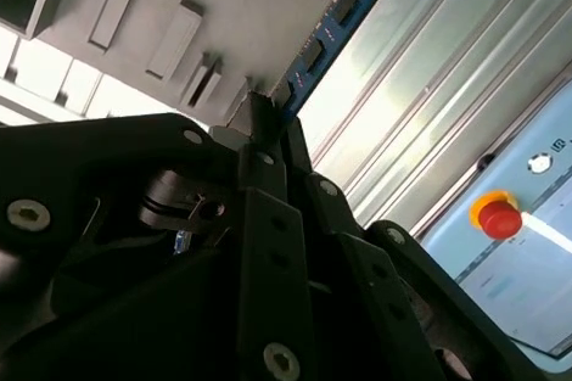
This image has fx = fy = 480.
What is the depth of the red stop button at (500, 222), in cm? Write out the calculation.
True size ≈ 2.9 cm
Opposite edges: (500, 201), (500, 239)
Size in pixels = 239 − 201 = 38 px
Depth = focal length × true size / size in pixels = 480 × 2.9 / 38 = 36.6 cm
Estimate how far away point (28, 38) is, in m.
0.296
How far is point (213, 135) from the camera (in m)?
0.137
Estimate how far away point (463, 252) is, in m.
0.396
